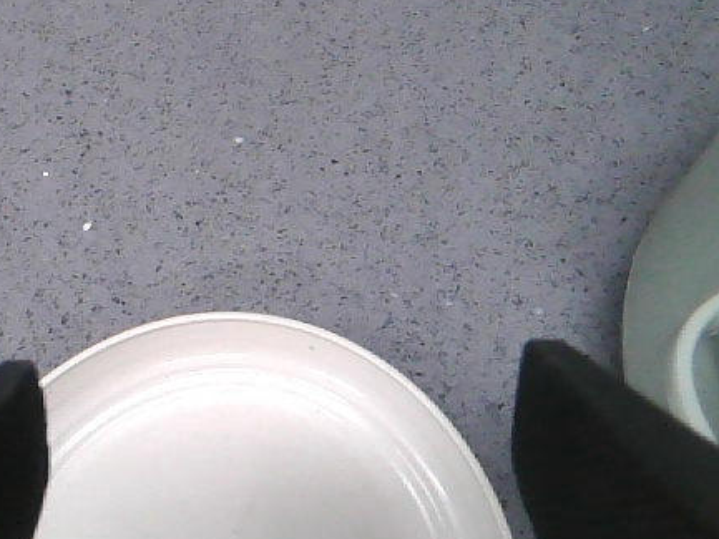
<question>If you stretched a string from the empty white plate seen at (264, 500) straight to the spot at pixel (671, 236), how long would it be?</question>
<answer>Approximately 17.2 cm.</answer>
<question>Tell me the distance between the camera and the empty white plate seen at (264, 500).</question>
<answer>It's about 30.8 cm away.</answer>
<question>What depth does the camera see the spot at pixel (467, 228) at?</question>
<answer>Roughly 38.4 cm.</answer>
